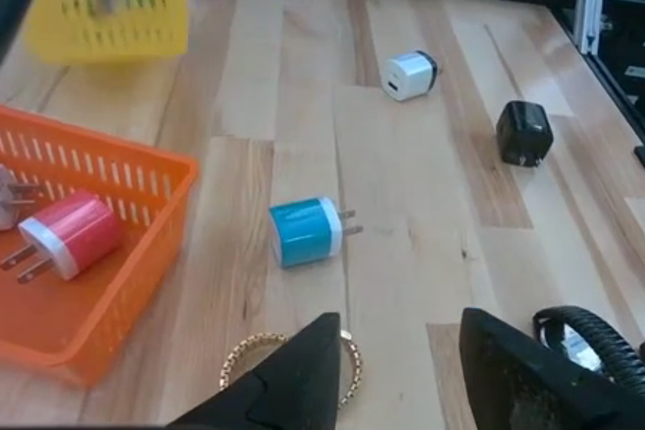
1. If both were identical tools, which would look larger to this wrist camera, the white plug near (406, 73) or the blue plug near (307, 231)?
The blue plug
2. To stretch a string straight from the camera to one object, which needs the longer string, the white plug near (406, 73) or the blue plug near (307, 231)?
The white plug
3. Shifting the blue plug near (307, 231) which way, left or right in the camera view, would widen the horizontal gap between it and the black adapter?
Left
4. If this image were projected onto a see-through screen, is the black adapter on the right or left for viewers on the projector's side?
Right
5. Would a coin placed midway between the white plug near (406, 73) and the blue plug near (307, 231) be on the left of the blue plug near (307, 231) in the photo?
No
